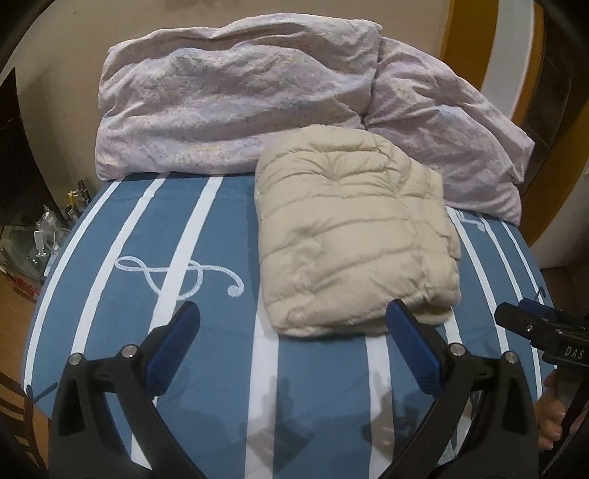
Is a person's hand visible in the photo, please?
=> Yes, at the right edge.
Please tell me the depth of point [205, 402] as seen from the camera. Answer in millimetres. Digits only.
=> 181
Camera-to-cream quilted puffer jacket at pixel [350, 235] range (millimetres)? Digits only.
=> 227
What's the camera depth reading for point [402, 338] (millimetres)? Digits only.
=> 87
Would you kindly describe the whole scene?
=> A blue surface with white stripes, which looks like a bed, has a cream quilted item lying folded on it and a rumpled pale lilac cover along the far side. Two black gripper fingers with blue pads reach in from the bottom of the view. A hand holding a black device is visible at the right edge.
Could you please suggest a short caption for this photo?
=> Gripper over a striped bed
What distance is point [206, 306] from the camera at (millimetres)? Digits only.
=> 254
